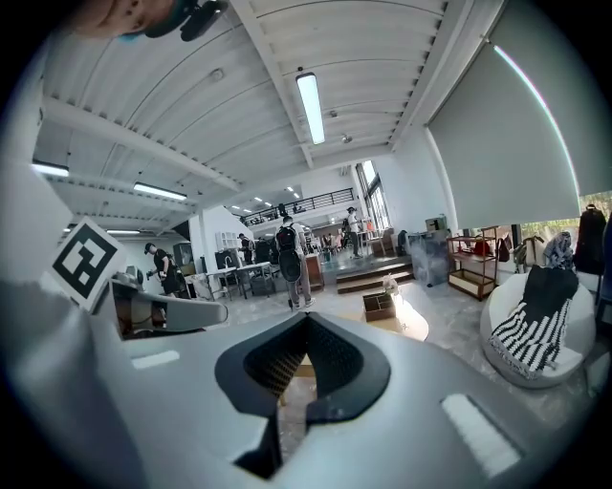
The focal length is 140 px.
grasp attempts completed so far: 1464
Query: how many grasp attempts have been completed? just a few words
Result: 1464 grasp attempts
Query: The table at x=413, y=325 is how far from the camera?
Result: 0.60 metres
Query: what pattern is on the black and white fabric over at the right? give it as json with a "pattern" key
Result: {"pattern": "striped"}
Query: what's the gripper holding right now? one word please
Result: nothing
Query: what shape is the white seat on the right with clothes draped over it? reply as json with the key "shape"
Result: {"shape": "round"}
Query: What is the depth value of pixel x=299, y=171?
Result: 2.89 metres
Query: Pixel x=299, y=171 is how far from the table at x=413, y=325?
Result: 3.10 metres
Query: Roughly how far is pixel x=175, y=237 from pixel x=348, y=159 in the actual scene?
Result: 5.95 metres
